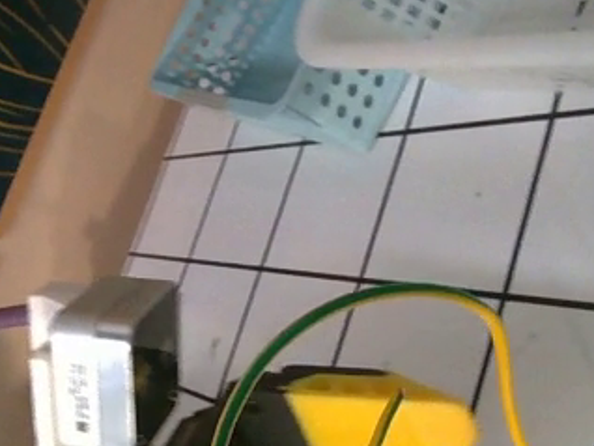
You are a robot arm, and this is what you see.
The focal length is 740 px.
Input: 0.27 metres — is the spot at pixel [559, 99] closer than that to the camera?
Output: No.
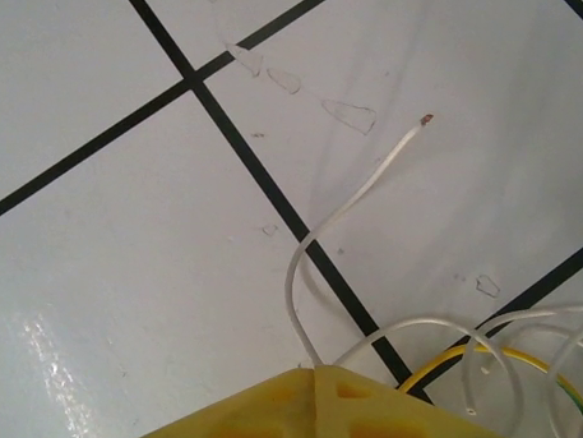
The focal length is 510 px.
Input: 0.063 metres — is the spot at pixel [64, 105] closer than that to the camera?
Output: No.
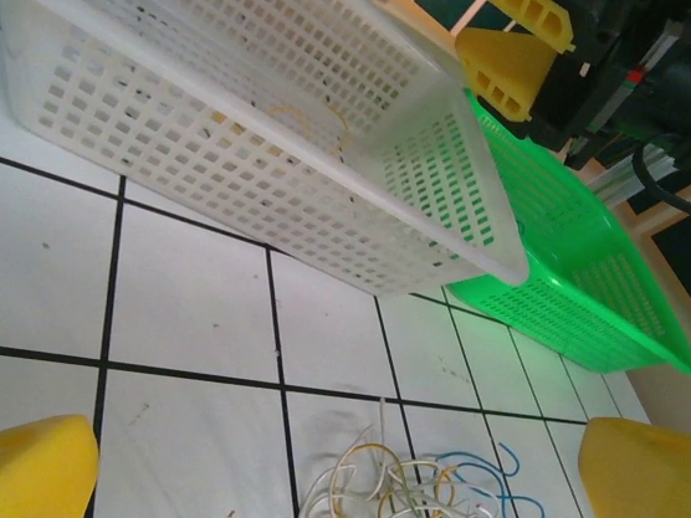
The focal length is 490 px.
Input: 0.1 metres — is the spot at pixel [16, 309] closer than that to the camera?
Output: No.
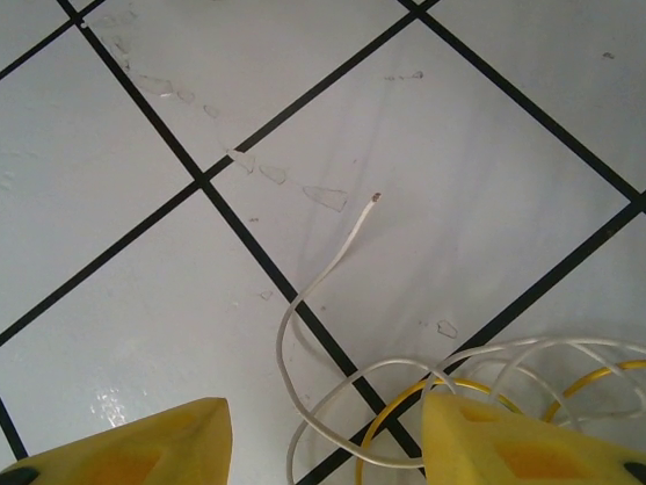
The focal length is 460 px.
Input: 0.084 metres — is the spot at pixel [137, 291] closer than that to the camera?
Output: No.
